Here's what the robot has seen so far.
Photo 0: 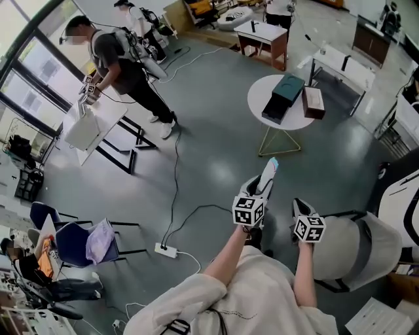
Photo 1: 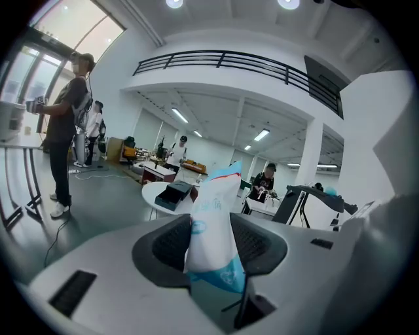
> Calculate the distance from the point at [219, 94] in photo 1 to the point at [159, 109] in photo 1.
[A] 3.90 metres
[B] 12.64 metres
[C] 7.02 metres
A
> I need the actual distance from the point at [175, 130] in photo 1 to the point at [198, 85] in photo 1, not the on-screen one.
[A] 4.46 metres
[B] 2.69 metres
A
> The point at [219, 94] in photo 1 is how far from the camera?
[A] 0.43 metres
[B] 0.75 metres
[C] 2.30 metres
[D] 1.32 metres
C
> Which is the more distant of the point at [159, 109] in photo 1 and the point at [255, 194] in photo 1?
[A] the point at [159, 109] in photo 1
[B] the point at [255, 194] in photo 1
A
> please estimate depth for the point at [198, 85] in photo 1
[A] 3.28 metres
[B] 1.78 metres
B
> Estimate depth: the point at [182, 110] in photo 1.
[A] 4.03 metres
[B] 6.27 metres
A
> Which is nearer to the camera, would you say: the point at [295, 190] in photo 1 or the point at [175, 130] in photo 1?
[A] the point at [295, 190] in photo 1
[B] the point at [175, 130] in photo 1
A
